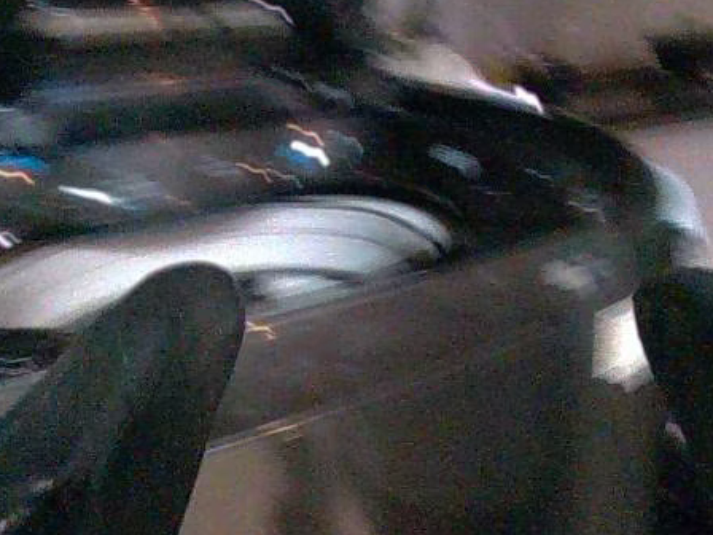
As for point (293,199) and point (171,56), the farther away is point (293,199).
Measured point to point, point (97,339) and point (339,400) are 8.9 inches apart.
Point (288,128) and point (58,499) differ in depth, and the closer of them is point (58,499).
Looking at point (97,339) and point (264,8), the one further back is point (264,8).
Relative to the camera, point (339,400) sits at a depth of 11.6 inches.
